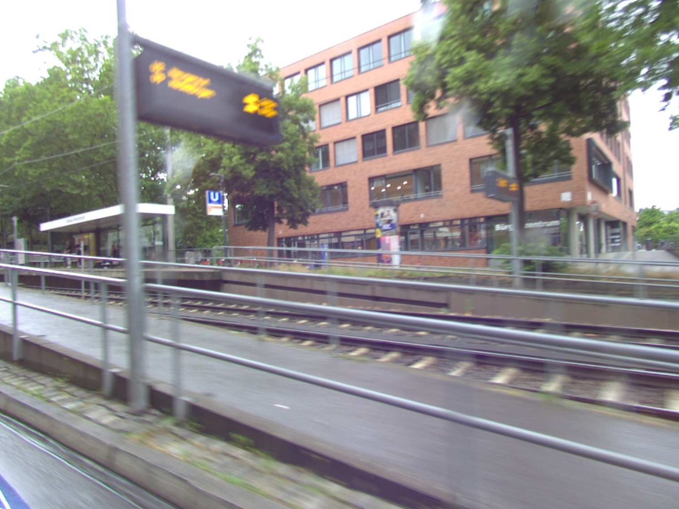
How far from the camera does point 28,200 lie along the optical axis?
3743cm

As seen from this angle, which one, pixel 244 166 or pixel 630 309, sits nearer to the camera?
pixel 630 309

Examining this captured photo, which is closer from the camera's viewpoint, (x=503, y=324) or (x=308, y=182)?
(x=503, y=324)

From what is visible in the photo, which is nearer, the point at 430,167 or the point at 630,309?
the point at 630,309

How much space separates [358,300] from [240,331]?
428 centimetres

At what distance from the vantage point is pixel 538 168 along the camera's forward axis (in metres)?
19.2

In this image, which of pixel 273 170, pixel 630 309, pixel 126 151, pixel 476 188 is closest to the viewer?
pixel 126 151

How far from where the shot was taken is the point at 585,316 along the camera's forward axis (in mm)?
9739

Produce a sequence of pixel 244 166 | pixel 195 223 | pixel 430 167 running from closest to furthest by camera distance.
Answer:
pixel 244 166 < pixel 430 167 < pixel 195 223

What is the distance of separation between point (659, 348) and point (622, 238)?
124ft

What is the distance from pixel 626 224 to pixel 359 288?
40.4 meters

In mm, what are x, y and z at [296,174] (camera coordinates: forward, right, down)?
(28006, -2628, -4788)

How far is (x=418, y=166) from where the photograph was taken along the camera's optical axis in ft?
102

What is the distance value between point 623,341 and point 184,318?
10568 mm

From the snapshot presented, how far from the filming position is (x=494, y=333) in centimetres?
844

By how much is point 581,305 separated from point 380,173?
80.4 feet

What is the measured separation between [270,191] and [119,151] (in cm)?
2149

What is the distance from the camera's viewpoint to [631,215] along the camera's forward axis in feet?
146

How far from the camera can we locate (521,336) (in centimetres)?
811

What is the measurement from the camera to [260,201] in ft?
88.8

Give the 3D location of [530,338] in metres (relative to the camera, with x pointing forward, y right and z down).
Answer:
(8.01, 3.46, 1.47)

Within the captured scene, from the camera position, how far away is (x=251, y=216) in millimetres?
29745

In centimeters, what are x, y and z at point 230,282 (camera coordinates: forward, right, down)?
(1734, -416, 103)
